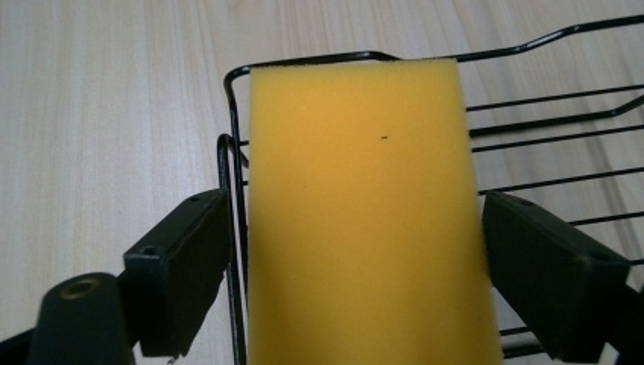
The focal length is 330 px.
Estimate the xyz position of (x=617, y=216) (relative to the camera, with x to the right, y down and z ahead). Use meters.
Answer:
(0.148, 0.017, 0.164)

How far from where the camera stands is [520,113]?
177mm

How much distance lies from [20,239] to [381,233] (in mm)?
182

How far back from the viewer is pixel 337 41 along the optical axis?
18.9 centimetres

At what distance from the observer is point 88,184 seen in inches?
6.71

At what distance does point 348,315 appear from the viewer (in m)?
0.09

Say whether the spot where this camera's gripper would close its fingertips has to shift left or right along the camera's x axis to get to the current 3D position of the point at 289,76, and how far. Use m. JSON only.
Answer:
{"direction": "left", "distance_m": 0.020}

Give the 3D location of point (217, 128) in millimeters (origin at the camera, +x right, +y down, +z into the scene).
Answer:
(-55, -29, 177)

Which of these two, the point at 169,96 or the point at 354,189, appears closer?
the point at 354,189

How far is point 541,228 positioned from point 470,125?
0.396 ft

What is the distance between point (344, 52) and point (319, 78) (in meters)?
0.09

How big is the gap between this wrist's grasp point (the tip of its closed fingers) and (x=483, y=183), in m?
0.09

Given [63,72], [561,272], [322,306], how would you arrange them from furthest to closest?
[63,72] → [322,306] → [561,272]

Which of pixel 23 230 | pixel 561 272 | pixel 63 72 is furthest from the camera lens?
pixel 63 72

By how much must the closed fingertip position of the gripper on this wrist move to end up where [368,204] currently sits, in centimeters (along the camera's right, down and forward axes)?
(0.5, 0.0, -1.1)

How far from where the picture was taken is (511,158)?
0.17 m

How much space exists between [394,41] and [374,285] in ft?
0.48

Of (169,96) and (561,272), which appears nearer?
(561,272)

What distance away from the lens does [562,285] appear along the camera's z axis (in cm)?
6.4

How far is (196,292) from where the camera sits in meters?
0.07

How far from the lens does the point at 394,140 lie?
10.6cm

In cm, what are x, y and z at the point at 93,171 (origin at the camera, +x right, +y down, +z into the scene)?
(-12.0, -0.6, 17.2)

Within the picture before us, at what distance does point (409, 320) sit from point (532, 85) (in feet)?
0.52

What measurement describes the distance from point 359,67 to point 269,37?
99 mm

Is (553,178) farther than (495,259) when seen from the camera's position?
Yes

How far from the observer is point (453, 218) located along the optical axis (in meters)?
0.09

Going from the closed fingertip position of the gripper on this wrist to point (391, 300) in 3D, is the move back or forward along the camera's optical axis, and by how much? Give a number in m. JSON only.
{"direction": "back", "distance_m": 0.018}
